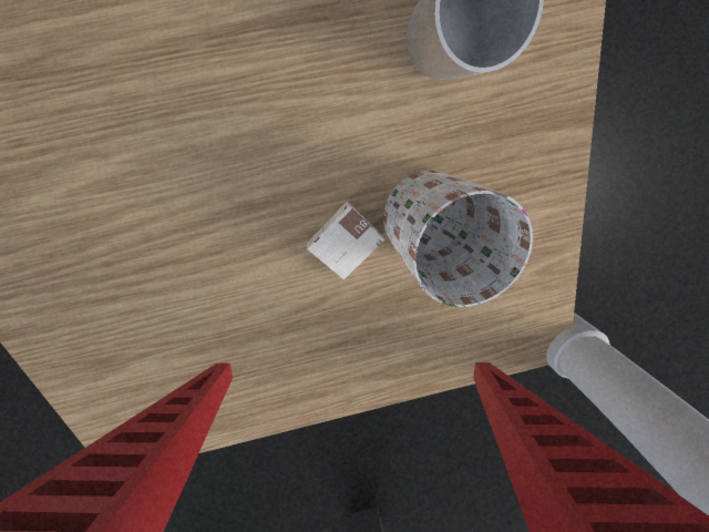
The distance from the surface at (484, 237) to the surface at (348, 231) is 15.0cm.
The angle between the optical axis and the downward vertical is 25°.
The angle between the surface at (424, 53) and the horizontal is 88°.
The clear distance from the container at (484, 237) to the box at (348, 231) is 0.6cm.
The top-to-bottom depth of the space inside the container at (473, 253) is 12.3cm.
